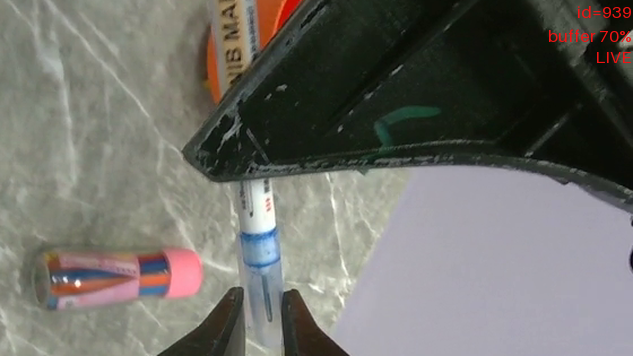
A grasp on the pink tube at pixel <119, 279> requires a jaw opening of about 0.04 meters.
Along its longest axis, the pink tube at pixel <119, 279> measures 0.13 meters.
